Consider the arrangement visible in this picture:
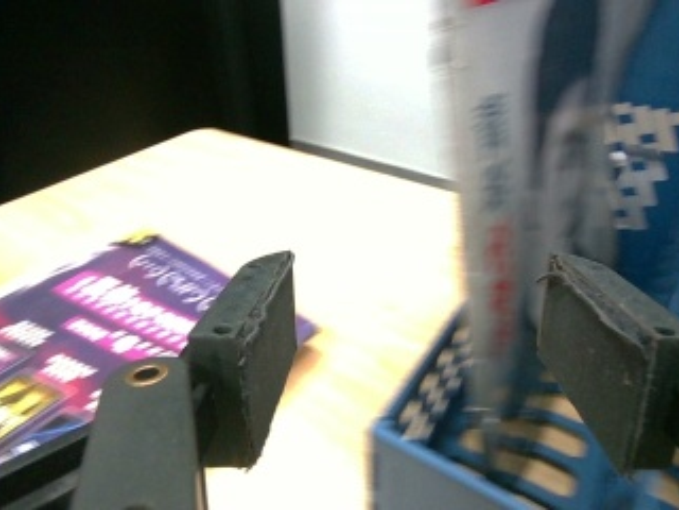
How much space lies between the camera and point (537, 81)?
0.527 ft

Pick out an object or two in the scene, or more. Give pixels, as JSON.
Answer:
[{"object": "blue file rack", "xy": [429, 468]}]

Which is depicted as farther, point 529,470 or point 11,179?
point 11,179

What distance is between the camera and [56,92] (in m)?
1.368

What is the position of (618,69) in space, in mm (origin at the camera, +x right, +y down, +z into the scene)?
(162, -108, 253)

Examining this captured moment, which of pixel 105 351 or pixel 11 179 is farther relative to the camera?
pixel 11 179

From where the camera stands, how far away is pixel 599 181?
268 millimetres

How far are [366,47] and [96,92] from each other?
0.857m

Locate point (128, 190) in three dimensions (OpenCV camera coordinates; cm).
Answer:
(-22.3, -6.9, 51.1)

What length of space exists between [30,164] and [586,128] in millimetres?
1548

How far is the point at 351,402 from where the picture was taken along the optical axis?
0.898 feet

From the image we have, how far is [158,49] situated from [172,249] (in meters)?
1.421

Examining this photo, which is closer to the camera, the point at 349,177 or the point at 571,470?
the point at 571,470

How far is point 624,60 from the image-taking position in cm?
25.3

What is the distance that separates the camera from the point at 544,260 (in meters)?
0.201

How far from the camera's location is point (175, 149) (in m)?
0.597

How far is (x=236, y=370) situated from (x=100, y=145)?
1.663 m

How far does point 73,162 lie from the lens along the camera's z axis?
1477mm
